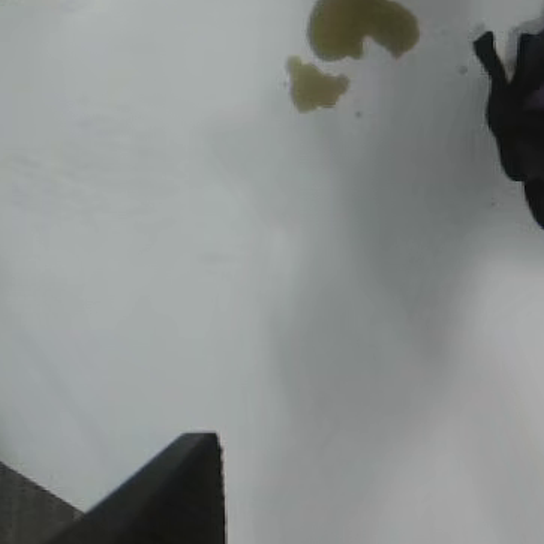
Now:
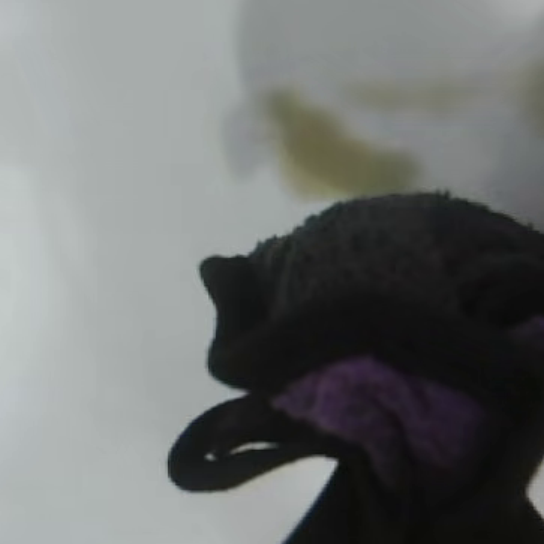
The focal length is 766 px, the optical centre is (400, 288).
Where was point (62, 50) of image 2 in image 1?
[184, 71]
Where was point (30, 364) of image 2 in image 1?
[162, 242]
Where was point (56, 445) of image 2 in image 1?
[173, 290]
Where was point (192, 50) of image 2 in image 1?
[239, 58]
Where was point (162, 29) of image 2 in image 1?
[227, 52]
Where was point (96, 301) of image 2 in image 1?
[196, 196]
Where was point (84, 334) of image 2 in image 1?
[190, 217]
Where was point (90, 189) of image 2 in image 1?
[195, 136]
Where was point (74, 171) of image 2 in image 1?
[187, 129]
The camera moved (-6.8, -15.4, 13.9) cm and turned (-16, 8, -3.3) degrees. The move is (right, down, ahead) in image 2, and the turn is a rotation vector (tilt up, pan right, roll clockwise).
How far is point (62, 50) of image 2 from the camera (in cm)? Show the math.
Match in image 1: (184, 71)
Lens distortion: small
Without the rotation = (184, 71) rotated by (16, -8, 3.3) degrees = (45, -227)
Shift in y = -227 - 50 = -277 px
Pixels from centre = -227 - 288 = -515 px
Depth = (focal length · move down - pixels from centre · move ahead) / shift = (766 · (-15.4) - (-515) · 13.9) / (-277) = (-11796.4 - (-7158.5)) / (-277) = -4637.9 / (-277) = 16.7 cm
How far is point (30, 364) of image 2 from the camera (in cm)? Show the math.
Match in image 1: (162, 242)
Lens distortion: small
Without the rotation = (162, 242) rotated by (16, -8, 3.3) degrees = (28, -11)
Shift in y = -11 - 364 = -375 px
Pixels from centre = -11 - 288 = -299 px
Depth = (focal length · move down - pixels from centre · move ahead) / shift = (766 · (-15.4) - (-299) · 13.9) / (-375) = (-11796.4 - (-4156.1)) / (-375) = -7640.3 / (-375) = 20.4 cm
